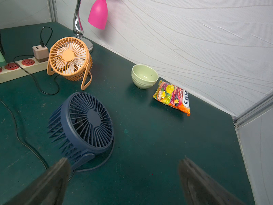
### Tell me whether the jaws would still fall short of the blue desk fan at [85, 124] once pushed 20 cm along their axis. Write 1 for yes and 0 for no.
0

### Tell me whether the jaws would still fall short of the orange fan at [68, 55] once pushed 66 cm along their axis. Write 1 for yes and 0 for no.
0

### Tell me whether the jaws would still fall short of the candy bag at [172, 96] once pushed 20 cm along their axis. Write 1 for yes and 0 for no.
1

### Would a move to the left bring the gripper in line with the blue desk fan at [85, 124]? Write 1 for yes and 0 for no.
1

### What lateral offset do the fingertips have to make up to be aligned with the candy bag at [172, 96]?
Taken left-right from the claw, the candy bag at [172, 96] is located 199 mm to the right.

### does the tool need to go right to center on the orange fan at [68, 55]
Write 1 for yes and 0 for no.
0

